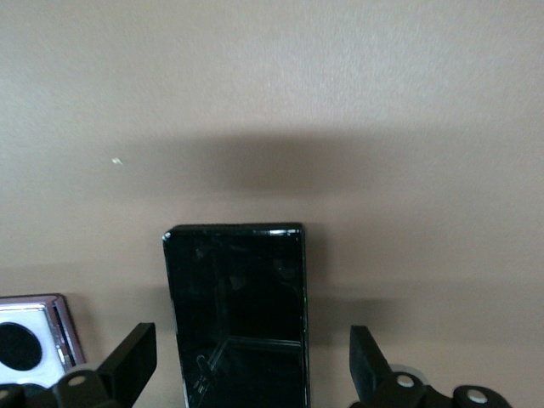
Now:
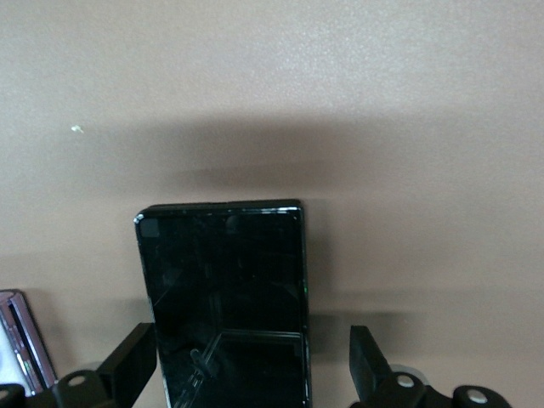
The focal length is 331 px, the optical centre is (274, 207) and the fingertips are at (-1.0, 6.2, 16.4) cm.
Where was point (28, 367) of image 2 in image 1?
[67, 361]
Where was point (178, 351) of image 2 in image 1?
[194, 351]
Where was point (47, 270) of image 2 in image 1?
[84, 276]
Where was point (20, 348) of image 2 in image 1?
[61, 343]
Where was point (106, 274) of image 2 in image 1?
[135, 278]
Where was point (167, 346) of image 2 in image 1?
[185, 345]
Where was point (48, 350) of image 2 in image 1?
[81, 346]
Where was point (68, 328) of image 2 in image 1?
[99, 326]
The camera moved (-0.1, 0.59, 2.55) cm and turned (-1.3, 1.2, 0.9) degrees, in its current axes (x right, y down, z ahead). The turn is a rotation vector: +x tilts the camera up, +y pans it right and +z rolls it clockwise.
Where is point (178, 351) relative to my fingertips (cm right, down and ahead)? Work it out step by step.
Match in image 1: (194, 351)
Lens distortion: small
With the camera's turn undone = (194, 351) rotated by (1.3, -1.2, -0.9) degrees = (190, 344)
Parallax in x = 190 − 178 = 12 px
Pixels from centre = 190 − 274 = -84 px
Depth = (focal length × move right − pixels from centre × move ahead) / parallax = (331 × (-0.1) − (-84) × 2.55) / 12 = (-33.1 − (-214.2)) / 12 = 181.1 / 12 = 15.1 cm
Right of the camera = (x − centre x) × depth / focal length = (178 − 274) × 15.1 / 331 = -4.4 cm
Down from the camera = (y − centre y) × depth / focal length = (351 − 207) × 15.1 / 331 = 6.6 cm
From the fingertips = (right, down, depth) − fingertips = (-4.4, 6.6, 15.1) − (-1.0, 6.2, 16.4) = (-3.4, 0.4, -1.3) cm
Between the fingers? maybe
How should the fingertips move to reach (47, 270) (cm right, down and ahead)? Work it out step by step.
Match in image 1: (84, 276)
Lens distortion: small
With the camera's turn undone = (84, 276) rotated by (1.3, -1.2, -0.9) degrees = (77, 272)
Parallax in x = 77 − 47 = 30 px
Pixels from centre = 77 − 274 = -197 px
Depth = (focal length × move right − pixels from centre × move ahead) / parallax = (331 × (-0.1) − (-197) × 2.55) / 30 = (-33.1 − (-502.35)) / 30 = 469.25 / 30 = 15.6 cm
Right of the camera ≈ -10.9 cm
Down from the camera ≈ 3.0 cm
From the fingertips = (right, down, depth) − fingertips = (-10.9, 3.0, 15.6) − (-1.0, 6.2, 16.4) = (-9.9, -3.2, -0.8) cm
Between the fingers? no
